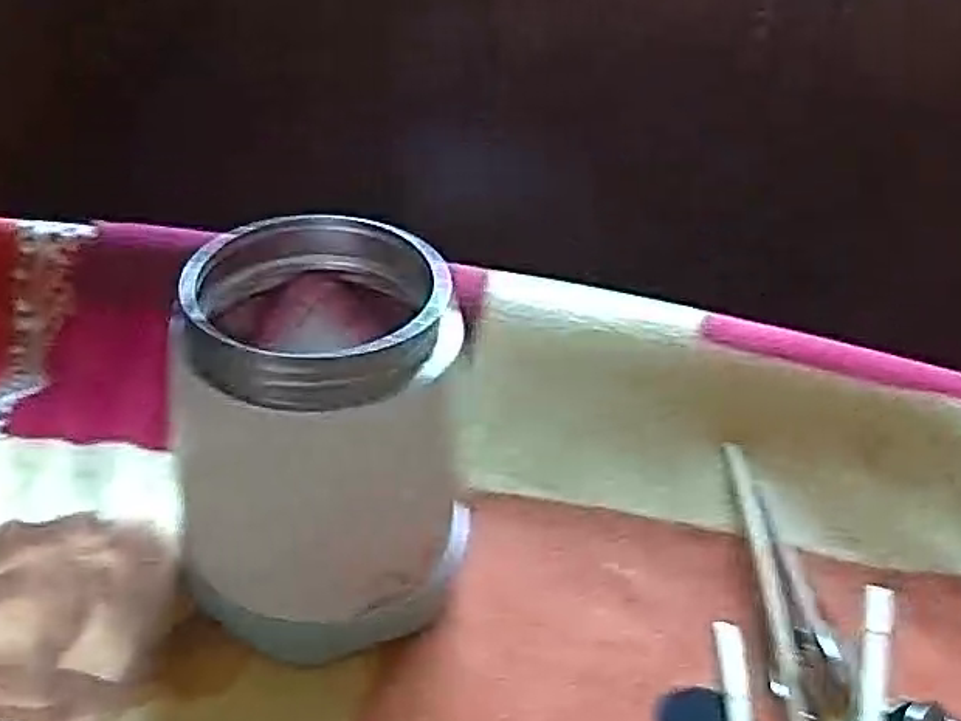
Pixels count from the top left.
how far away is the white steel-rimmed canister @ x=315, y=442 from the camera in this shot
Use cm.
27.2 centimeters
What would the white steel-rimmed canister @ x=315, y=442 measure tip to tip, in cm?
15.2 centimeters
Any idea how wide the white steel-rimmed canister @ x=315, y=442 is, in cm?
8.9 centimeters
